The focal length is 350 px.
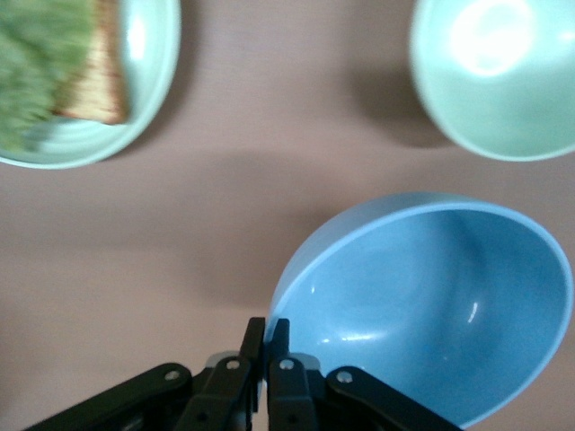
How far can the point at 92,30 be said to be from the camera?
19.9 cm

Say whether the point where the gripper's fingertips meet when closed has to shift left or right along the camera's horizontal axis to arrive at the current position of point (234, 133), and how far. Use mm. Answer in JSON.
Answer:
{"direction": "left", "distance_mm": 30}

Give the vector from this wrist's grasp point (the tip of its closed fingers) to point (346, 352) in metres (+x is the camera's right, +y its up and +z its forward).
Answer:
(0.041, -0.011, 0.027)

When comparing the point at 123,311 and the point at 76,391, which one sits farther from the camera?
the point at 76,391

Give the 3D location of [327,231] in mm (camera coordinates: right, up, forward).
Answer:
(14, -5, 136)

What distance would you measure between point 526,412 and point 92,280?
0.436 m

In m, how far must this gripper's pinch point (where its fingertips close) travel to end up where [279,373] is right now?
0.053

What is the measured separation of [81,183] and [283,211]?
15.6cm

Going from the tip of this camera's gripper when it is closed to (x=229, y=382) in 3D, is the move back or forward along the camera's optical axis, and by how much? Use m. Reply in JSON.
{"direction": "back", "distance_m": 0.058}

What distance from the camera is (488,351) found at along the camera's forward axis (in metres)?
0.165

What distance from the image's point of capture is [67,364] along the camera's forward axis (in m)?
0.335

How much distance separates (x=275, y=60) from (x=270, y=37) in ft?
0.046

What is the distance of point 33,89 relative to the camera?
19.9cm

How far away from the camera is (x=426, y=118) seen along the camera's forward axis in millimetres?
242

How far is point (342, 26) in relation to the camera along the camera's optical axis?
0.722 feet

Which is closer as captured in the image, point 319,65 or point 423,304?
point 423,304

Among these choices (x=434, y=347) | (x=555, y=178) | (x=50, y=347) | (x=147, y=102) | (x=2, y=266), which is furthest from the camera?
(x=50, y=347)

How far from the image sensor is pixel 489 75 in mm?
221

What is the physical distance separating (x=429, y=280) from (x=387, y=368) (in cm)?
5.2

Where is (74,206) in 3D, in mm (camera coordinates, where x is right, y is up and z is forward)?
(-170, 10, 272)

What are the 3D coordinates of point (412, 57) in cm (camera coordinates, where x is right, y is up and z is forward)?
(8.0, 10.6, 22.7)

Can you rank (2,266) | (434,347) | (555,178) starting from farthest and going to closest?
(2,266) > (555,178) > (434,347)

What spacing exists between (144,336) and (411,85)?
1.000 ft

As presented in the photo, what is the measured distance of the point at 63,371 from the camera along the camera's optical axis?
0.338 m

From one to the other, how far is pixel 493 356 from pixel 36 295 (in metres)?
0.350

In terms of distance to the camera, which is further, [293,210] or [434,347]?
[293,210]

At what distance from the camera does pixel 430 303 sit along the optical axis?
18.5 centimetres
